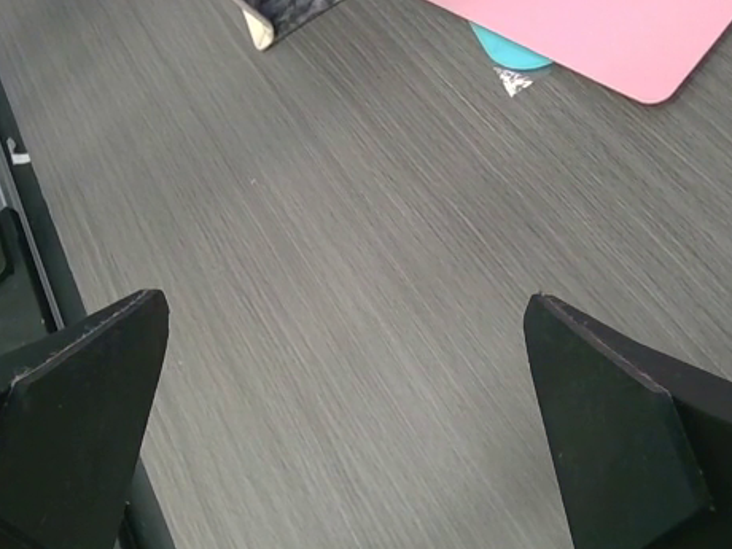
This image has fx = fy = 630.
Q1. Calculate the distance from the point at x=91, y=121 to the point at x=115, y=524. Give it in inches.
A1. Looks like 20.1in.

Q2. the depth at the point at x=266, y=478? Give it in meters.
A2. Somewhere near 0.407m.

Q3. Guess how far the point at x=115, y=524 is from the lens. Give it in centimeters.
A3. Somewhere near 12.2cm.

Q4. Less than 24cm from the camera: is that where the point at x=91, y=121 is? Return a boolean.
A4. false

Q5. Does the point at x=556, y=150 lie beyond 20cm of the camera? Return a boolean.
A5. true

